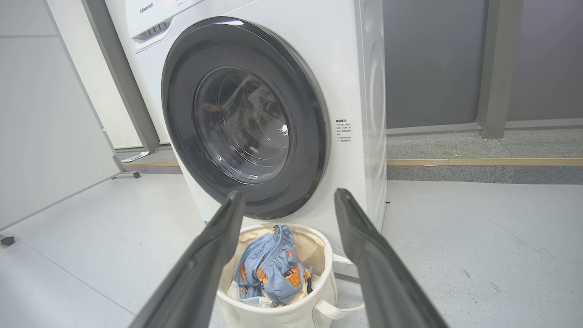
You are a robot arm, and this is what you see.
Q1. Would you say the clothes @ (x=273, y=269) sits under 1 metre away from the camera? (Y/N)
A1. Y

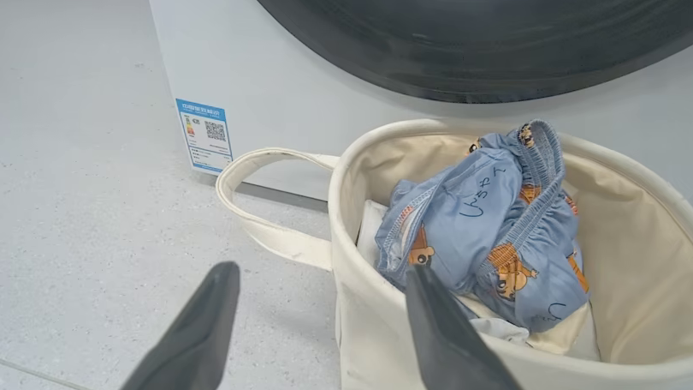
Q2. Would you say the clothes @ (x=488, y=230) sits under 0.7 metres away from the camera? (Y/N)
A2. Y

